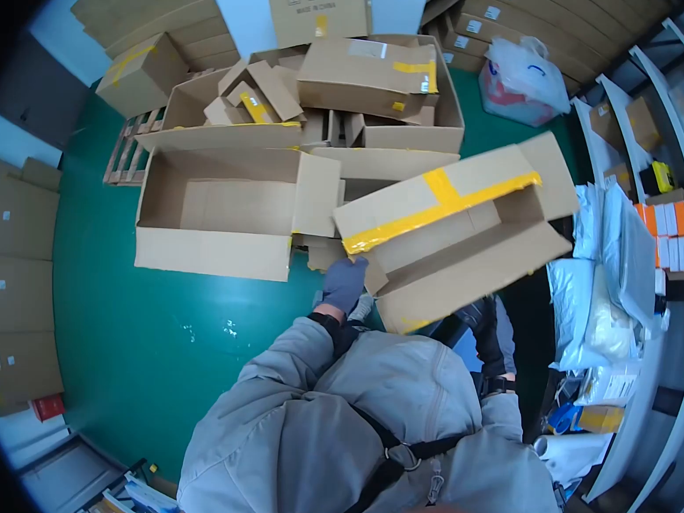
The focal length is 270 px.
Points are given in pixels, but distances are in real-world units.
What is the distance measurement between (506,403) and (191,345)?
174.3 centimetres

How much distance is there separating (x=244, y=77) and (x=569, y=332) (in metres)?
1.466

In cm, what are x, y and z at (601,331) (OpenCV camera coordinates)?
(83.7, 24.8, 54.7)

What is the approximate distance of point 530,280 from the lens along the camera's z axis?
853 mm

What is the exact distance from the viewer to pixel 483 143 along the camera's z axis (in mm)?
1623

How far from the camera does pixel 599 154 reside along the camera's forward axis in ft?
3.676

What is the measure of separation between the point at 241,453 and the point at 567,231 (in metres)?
1.086

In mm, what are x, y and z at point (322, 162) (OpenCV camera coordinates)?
(-58, -261, 718)

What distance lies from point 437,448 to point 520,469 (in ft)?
0.323

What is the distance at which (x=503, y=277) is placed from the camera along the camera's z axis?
52.8cm

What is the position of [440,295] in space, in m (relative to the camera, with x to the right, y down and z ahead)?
(0.219, 0.088, 0.571)

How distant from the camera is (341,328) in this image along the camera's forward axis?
0.529m

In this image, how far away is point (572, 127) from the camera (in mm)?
1334

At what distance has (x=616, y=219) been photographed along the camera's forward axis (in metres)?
0.557

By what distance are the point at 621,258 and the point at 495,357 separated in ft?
1.965

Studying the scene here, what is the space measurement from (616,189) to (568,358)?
0.671 m

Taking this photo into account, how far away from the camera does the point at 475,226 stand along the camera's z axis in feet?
2.783

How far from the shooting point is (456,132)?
2.966 ft
